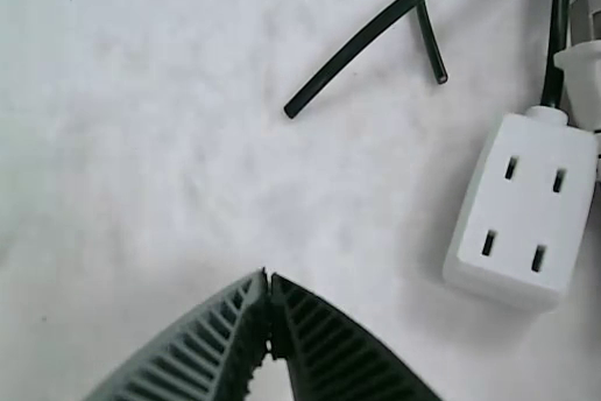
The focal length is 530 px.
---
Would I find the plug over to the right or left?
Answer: right
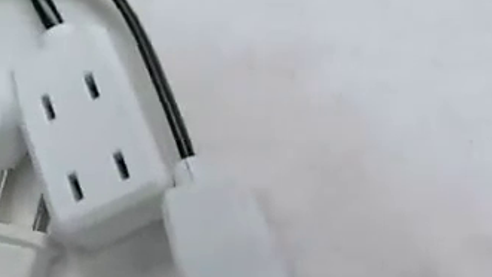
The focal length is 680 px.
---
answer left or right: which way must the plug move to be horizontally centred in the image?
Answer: right
